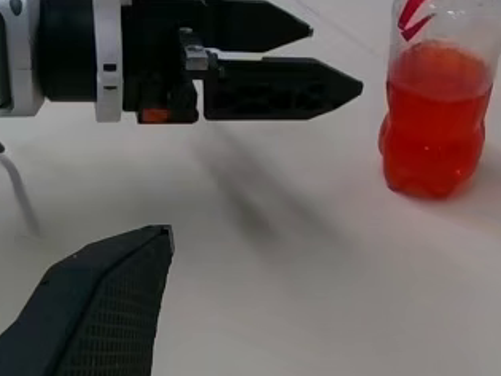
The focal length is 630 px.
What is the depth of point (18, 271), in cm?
30.6
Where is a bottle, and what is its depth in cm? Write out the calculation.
Position in the image: (449, 26)
Endpoints: (392, 30), (500, 51)
Size in pixels = √((500 − 392)² + (51 − 30)²) = 110 px
True size ≈ 5.5 cm
Depth = focal length × true size / size in pixels = 630 × 5.5 / 110 = 31.5 cm
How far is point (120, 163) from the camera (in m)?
0.38
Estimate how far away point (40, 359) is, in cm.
6.2
